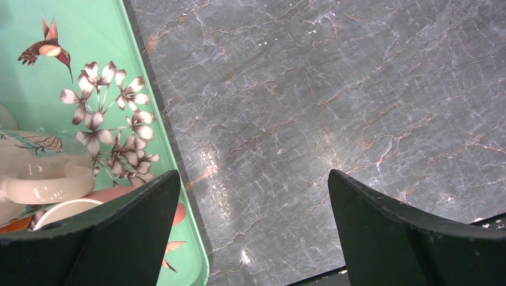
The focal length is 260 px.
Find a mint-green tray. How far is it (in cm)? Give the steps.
Pixel: (41, 95)
Opposite edges: (11, 112), (144, 67)
Span in the image = √((144 − 11)² + (112 − 67)²) = 140 px
Real span ≈ 16.6 cm
Distance from the camera = focal length × real span / span in the image = 260 × 16.6 / 140 = 30.8 cm
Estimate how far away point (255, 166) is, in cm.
31.3
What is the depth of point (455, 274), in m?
0.06
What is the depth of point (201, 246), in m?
0.29
